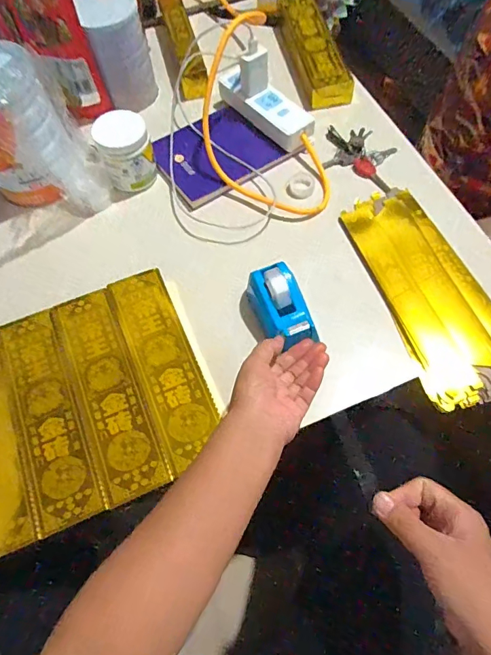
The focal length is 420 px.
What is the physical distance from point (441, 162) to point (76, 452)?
92.0 cm

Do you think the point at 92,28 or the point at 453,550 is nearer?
the point at 453,550

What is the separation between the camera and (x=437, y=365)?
48.4 cm

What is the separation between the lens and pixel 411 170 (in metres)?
0.63

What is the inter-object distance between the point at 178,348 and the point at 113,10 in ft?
1.66

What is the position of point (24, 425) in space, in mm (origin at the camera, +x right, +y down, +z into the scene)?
(-237, 106, 454)

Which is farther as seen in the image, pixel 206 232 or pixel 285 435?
pixel 206 232

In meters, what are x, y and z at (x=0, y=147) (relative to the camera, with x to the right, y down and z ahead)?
(-0.317, -0.231, 0.568)

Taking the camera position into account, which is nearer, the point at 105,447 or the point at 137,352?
the point at 105,447

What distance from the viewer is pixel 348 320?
55.2 centimetres

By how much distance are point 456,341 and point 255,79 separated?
48.0 cm

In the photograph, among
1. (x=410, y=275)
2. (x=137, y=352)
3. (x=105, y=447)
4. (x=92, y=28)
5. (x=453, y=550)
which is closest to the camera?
(x=453, y=550)

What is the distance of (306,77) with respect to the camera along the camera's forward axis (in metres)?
0.71

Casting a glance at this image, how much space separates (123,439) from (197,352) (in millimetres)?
134

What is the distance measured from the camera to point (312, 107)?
69.4 centimetres

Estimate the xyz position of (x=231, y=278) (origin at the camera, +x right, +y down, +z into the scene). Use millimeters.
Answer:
(-18, -66, 586)

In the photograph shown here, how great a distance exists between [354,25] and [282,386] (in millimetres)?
1415

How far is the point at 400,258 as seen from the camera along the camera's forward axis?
55.8 cm

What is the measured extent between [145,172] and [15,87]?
0.17 metres

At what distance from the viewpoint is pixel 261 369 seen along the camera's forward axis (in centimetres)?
39.7

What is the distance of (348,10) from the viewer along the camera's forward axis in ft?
4.50

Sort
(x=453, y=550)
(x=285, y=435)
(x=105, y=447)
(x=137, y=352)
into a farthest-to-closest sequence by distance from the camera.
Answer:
(x=137, y=352)
(x=105, y=447)
(x=285, y=435)
(x=453, y=550)

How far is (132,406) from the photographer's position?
459 mm
